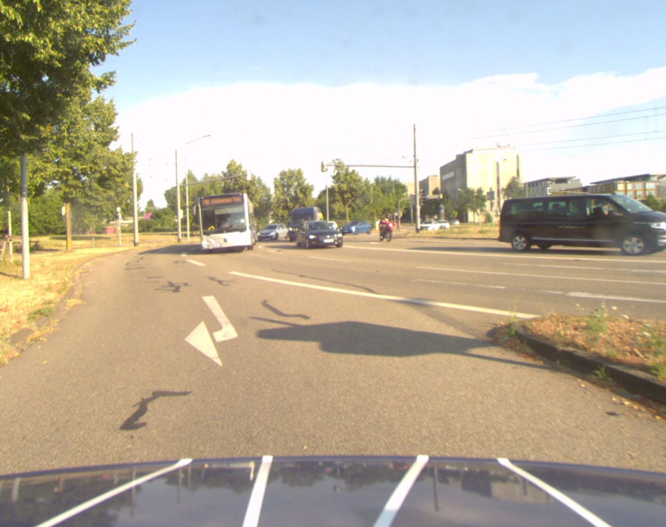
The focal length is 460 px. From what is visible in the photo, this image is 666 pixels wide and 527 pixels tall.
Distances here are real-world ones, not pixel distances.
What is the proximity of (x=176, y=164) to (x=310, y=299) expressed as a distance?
35179mm

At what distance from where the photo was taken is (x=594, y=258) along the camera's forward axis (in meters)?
15.1

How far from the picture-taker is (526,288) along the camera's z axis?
998cm

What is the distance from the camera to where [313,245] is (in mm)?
26124

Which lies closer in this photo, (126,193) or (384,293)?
(384,293)

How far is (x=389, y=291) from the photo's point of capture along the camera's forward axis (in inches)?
395

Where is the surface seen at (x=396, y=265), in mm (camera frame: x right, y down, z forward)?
(1833, 17, 14749)

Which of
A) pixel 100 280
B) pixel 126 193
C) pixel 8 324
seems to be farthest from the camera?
pixel 126 193

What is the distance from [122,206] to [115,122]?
1736 centimetres

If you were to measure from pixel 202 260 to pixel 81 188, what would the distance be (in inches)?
420

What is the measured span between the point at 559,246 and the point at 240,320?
42.1 feet

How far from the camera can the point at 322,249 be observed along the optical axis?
74.4ft

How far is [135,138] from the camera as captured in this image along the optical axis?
3191 cm

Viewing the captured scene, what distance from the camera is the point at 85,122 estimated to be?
76.5 ft

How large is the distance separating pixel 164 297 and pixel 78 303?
188cm

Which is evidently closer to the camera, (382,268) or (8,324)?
(8,324)

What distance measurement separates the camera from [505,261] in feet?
49.3

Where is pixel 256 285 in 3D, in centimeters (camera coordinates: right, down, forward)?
(-207, 56, 1175)

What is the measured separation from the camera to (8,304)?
8.95 metres

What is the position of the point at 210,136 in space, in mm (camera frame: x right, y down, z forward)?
(-11938, -12186, 41867)

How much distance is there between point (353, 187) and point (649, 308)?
197 feet

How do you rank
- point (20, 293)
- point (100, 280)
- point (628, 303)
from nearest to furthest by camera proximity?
1. point (628, 303)
2. point (20, 293)
3. point (100, 280)

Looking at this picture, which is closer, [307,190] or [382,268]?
[382,268]
